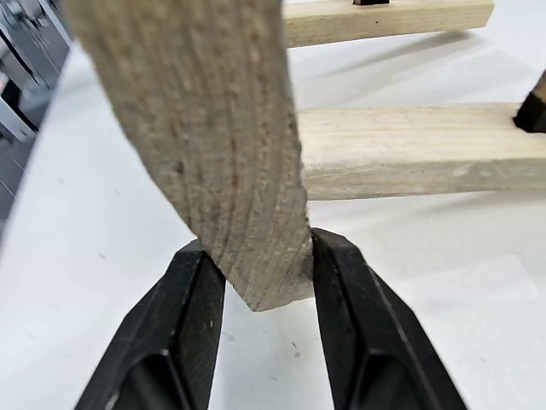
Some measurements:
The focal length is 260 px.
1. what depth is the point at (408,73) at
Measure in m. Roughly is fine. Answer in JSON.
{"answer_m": 0.21}
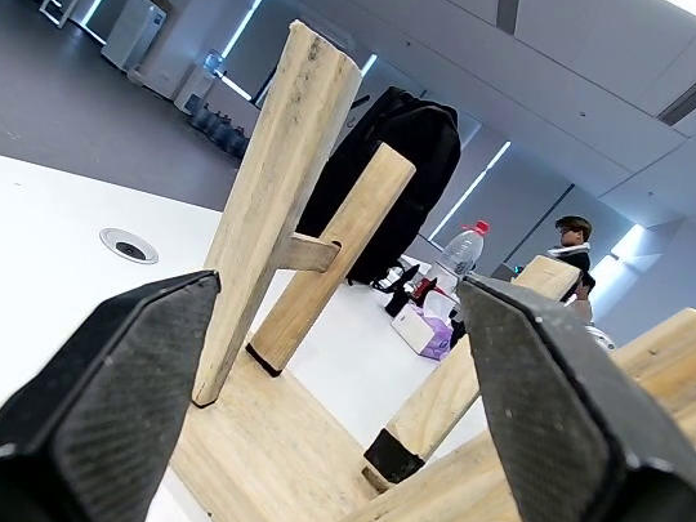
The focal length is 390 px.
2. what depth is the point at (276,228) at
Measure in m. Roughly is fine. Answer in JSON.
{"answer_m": 0.20}
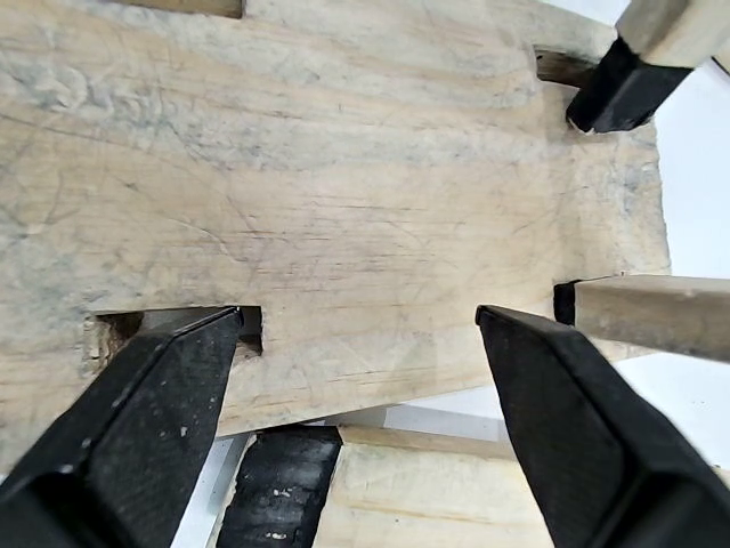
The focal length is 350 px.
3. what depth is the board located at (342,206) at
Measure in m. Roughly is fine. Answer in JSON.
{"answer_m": 0.11}
